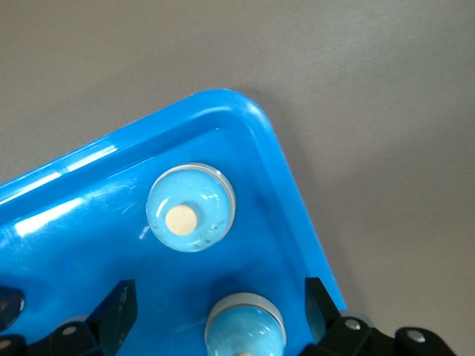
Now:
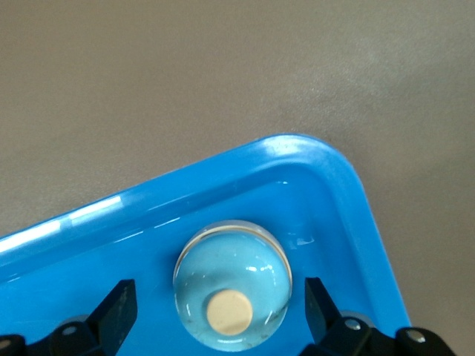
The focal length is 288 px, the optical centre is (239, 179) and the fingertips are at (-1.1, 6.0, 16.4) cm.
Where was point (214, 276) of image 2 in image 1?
[172, 196]
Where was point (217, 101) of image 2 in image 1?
[169, 66]
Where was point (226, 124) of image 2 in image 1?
[173, 84]
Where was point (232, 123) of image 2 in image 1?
[177, 82]
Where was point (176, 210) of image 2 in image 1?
[145, 151]
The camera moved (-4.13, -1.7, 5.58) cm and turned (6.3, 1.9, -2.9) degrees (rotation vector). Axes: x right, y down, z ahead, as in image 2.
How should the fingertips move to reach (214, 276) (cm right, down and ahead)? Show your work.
In image 1: (172, 196)
Lens distortion: small
Without the rotation = (172, 196) rotated by (-6.3, -1.9, 2.9) degrees = (159, 225)
Parallax in x = 159 - 214 = -55 px
Pixels from centre = 159 - 239 = -80 px
Depth = (focal length * move right - pixels from centre * move ahead) / parallax = (288 * (-4.13) - (-80) * 5.58) / (-55) = (-1189.44 - (-446.4)) / (-55) = -743.04 / (-55) = 13.5 cm
Right of the camera = (x - centre x) * depth / focal length = (214 - 239) * 13.5 / 288 = -1.2 cm
Down from the camera = (y - centre y) * depth / focal length = (276 - 179) * 13.5 / 288 = 4.5 cm
Offset = (right, down, depth) - fingertips = (-1.2, 4.5, 13.5) - (-1.1, 6.0, 16.4) = (-0.1, -1.5, -2.9) cm
Is that point where the fingertips would close? maybe
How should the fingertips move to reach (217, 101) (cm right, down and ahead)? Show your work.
In image 1: (169, 66)
Lens distortion: small
Without the rotation = (169, 66) rotated by (-6.3, -1.9, 2.9) degrees = (166, 97)
Parallax in x = 166 - 217 = -51 px
Pixels from centre = 166 - 239 = -73 px
Depth = (focal length * move right - pixels from centre * move ahead) / parallax = (288 * (-4.13) - (-73) * 5.58) / (-51) = (-1189.44 - (-407.34)) / (-51) = -782.1 / (-51) = 15.3 cm
Right of the camera = (x - centre x) * depth / focal length = (217 - 239) * 15.3 / 288 = -1.2 cm
Down from the camera = (y - centre y) * depth / focal length = (101 - 179) * 15.3 / 288 = -4.1 cm
Offset = (right, down, depth) - fingertips = (-1.2, -4.1, 15.3) - (-1.1, 6.0, 16.4) = (-0.1, -10.1, -1.1) cm
Is that point where the fingertips would close? no
